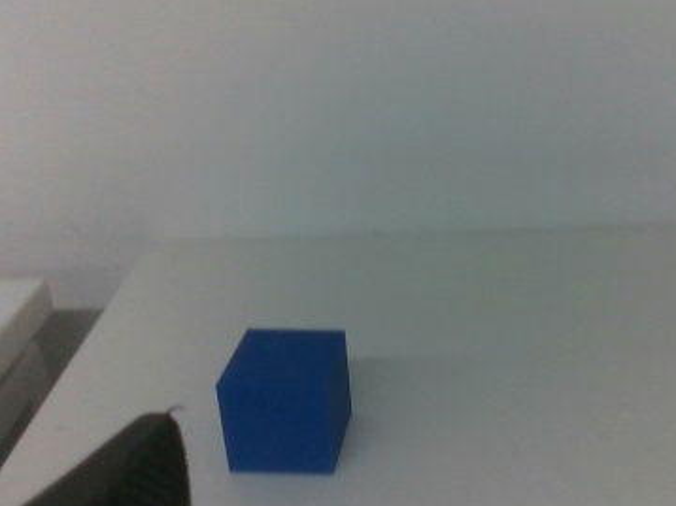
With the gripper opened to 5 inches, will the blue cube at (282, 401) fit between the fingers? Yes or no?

Yes.

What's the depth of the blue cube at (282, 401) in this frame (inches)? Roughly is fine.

15

